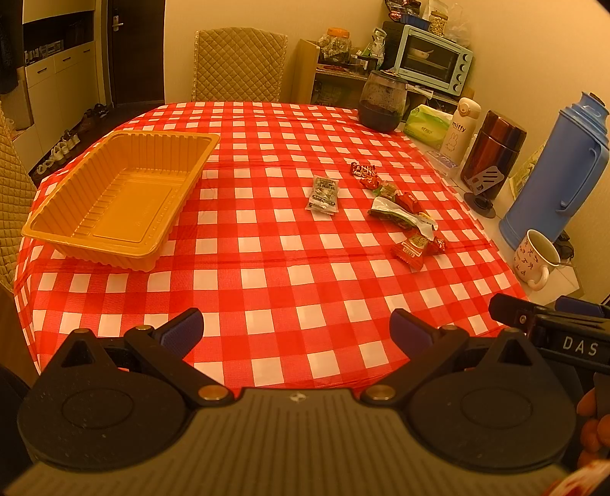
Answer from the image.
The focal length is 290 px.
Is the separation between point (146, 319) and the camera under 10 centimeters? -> no
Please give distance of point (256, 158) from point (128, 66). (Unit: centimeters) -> Somewhere around 312.3 centimeters.
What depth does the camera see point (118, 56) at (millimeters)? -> It's about 2096 millimeters away.
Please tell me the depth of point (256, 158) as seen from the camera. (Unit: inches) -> Around 20.2 inches.
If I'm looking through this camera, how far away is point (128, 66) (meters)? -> I'd estimate 2.226 meters.
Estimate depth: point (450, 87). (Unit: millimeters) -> About 1236 millimeters from the camera.
